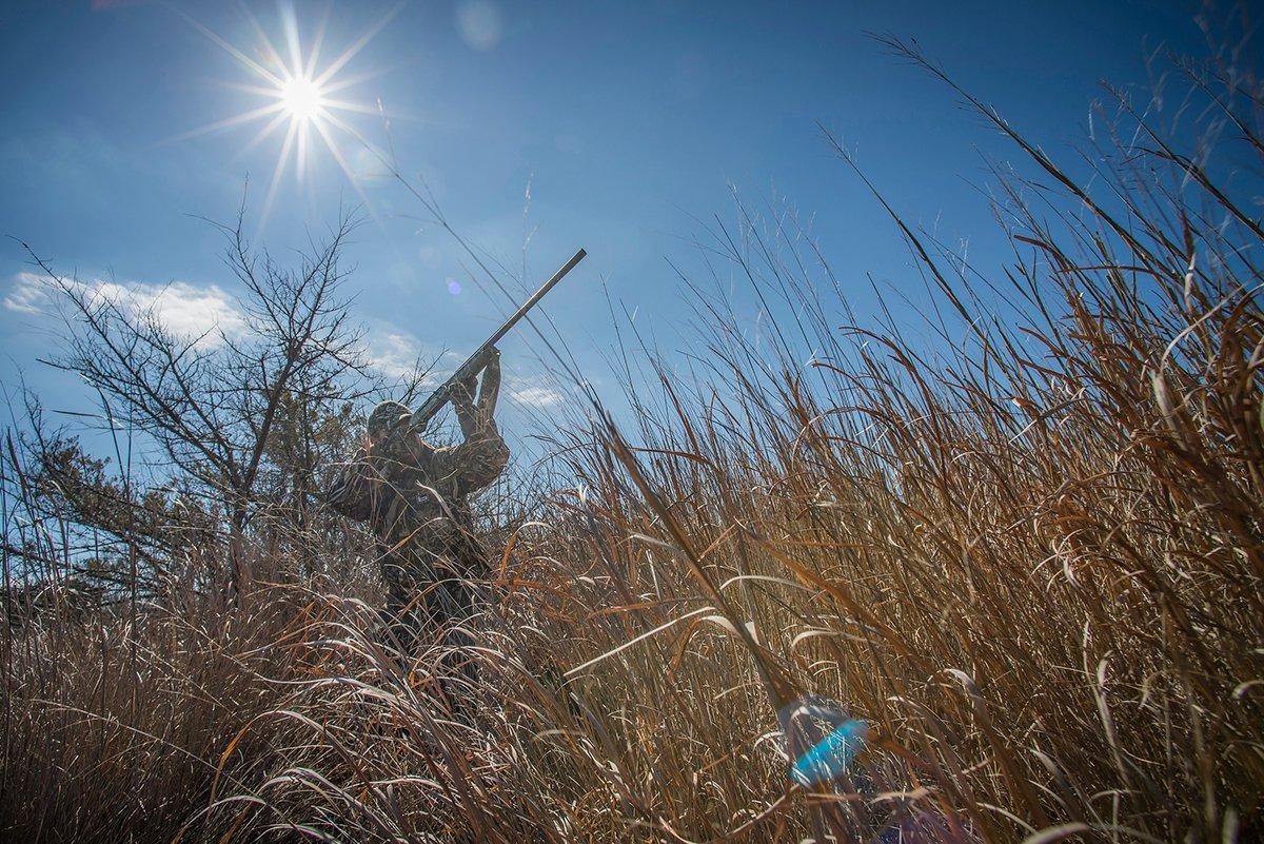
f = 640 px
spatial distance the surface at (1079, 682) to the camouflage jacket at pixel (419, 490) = 221.9 centimetres.
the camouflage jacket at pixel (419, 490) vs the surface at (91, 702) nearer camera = The surface at (91, 702).
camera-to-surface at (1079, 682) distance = 82.8 centimetres.
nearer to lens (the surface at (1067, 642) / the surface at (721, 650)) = The surface at (1067, 642).
